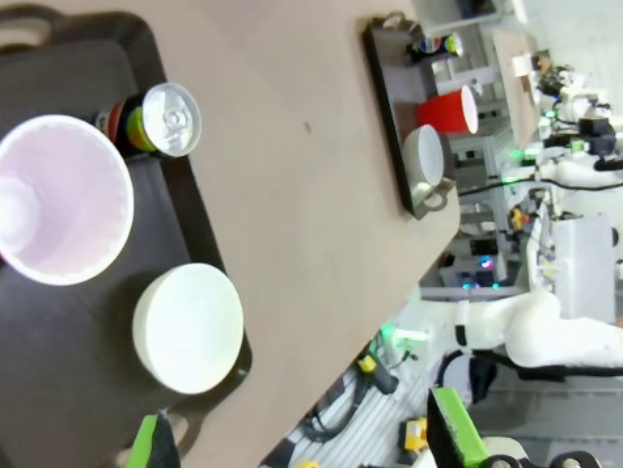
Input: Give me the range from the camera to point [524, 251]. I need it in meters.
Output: Around 2.499 m.
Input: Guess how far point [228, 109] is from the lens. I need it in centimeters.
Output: Around 51.5 cm.
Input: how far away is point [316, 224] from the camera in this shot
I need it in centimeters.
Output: Around 64.9 cm.
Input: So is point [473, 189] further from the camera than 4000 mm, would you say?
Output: No.
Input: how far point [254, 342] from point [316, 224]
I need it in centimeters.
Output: Around 19.3 cm.
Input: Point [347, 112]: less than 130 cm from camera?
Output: Yes.
